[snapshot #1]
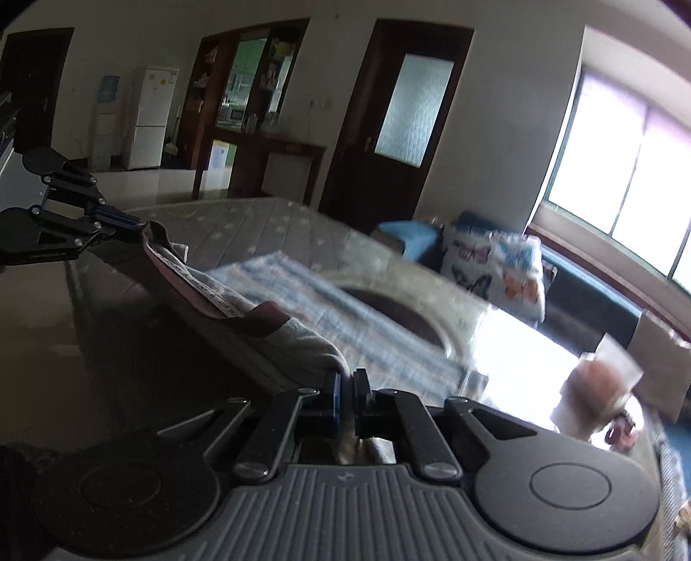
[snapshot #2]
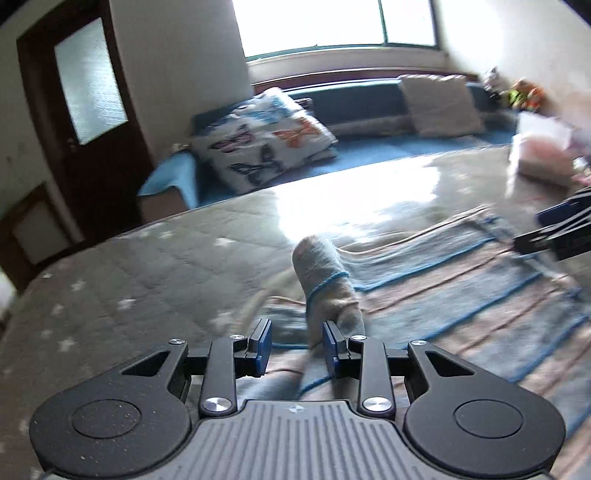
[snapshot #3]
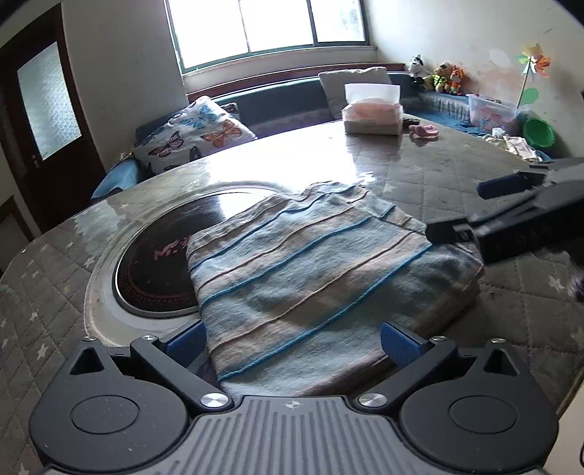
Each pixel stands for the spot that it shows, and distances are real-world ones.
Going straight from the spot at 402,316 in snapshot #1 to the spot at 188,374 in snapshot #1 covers 361 mm.
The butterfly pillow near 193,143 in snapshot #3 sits 1351 mm from the camera.
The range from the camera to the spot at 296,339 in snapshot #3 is 165 mm.
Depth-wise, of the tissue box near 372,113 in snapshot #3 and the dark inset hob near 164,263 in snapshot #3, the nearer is the dark inset hob.
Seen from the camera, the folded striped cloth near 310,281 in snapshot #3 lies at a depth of 191 mm.
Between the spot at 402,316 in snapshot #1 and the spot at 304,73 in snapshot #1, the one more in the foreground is the spot at 402,316 in snapshot #1.
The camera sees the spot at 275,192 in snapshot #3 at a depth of 374 mm.
